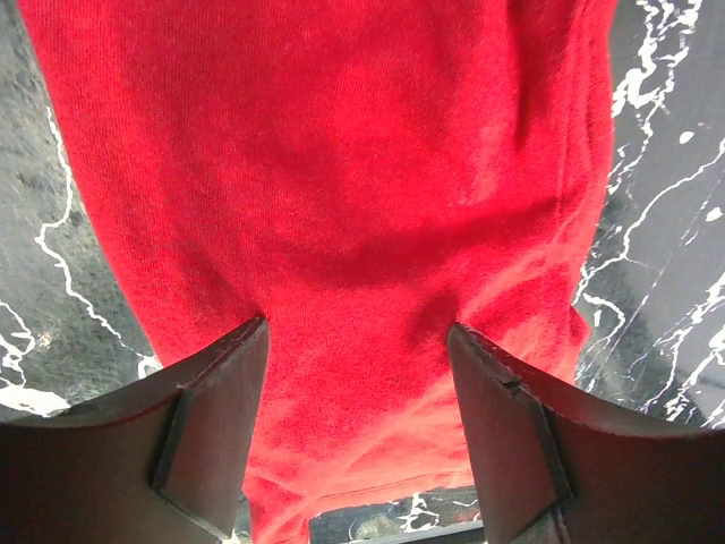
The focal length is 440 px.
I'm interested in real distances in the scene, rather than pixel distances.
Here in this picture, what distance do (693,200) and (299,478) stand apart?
0.674ft

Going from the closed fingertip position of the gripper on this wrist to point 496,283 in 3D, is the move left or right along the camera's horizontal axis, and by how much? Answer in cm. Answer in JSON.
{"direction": "right", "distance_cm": 4.7}

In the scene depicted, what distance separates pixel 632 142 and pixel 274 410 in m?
0.17

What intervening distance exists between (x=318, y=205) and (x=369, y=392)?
0.253 feet

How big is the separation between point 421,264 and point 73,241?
11.0 centimetres

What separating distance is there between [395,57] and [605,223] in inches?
4.56

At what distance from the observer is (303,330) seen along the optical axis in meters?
0.15

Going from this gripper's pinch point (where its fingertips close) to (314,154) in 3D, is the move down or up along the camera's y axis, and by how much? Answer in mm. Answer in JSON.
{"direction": "up", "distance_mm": 53}

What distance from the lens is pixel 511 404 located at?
9.1cm

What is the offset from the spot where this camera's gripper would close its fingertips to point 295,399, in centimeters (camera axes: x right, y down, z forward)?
(-2.4, 2.8, 1.9)

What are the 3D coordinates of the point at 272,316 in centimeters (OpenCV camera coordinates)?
(-3.1, 1.4, 14.8)

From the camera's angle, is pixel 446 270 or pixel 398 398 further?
pixel 398 398

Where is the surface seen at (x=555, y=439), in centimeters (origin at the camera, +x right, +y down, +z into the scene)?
(3.1, 2.6, 7.1)

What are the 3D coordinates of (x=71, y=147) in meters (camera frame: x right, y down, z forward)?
(-0.074, -0.033, 0.111)

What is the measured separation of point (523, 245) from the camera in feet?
0.47

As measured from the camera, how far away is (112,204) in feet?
0.40

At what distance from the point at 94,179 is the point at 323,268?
68 millimetres

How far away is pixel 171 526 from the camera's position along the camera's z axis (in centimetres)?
7.7

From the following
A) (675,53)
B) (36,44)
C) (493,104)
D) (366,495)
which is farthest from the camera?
(366,495)

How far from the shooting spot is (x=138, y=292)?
13.7 centimetres

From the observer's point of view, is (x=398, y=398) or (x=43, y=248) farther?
(x=398, y=398)

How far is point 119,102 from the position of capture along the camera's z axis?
107 millimetres

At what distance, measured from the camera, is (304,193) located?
12.8 cm

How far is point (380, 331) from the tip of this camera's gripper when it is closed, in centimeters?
1.1

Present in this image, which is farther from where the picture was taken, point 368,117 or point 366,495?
point 366,495

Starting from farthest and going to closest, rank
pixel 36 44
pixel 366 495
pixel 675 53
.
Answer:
pixel 366 495, pixel 675 53, pixel 36 44

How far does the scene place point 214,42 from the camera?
0.10m
